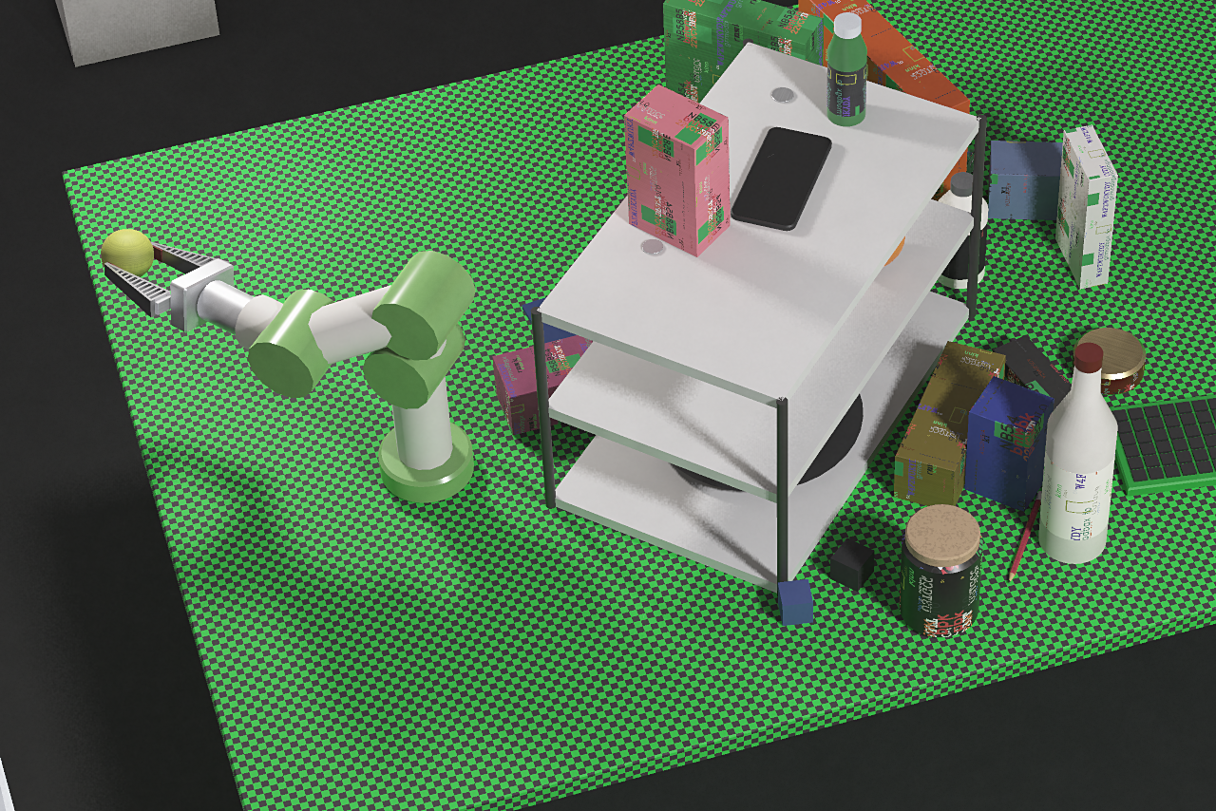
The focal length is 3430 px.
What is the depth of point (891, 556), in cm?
387.1
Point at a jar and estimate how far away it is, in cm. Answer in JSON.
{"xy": [940, 571], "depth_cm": 370.2}
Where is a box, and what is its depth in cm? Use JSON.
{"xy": [1007, 443], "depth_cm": 384.4}
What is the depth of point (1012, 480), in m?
3.88
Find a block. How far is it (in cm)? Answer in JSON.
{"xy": [852, 564], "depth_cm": 381.8}
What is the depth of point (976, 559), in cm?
371.3
